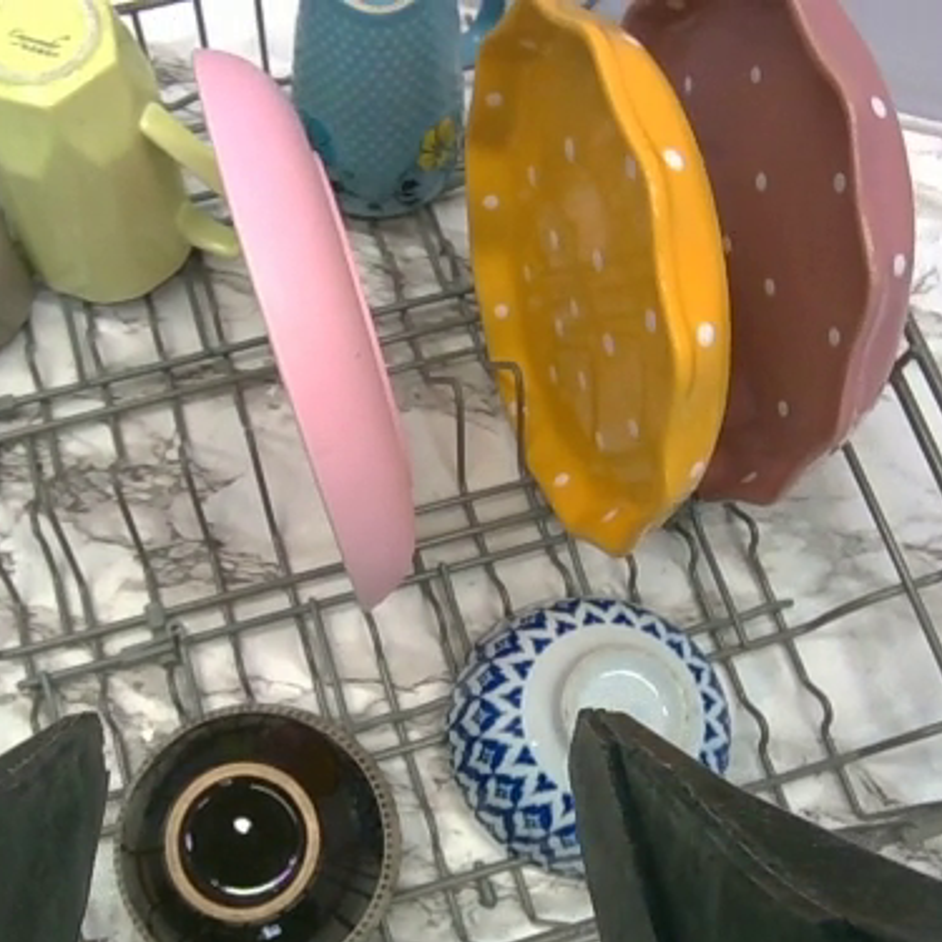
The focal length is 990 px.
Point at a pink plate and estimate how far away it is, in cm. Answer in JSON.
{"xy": [282, 202], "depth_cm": 26.5}
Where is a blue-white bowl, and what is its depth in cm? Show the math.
Location: (571, 654)
Endpoints: (469, 801), (691, 641)
Apparent span = √((691 − 469)² + (801 − 641)²) = 274 px
Real span ≈ 10.7 cm
Distance from the camera = focal length × real span ÷ apparent span = 990 × 10.7 ÷ 274 = 38.7 cm
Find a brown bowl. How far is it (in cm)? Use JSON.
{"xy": [779, 86], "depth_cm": 30.3}
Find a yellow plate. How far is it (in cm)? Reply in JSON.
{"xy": [594, 232], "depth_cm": 34.5}
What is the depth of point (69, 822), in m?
0.133
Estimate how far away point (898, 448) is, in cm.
46.0
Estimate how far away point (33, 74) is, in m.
0.359
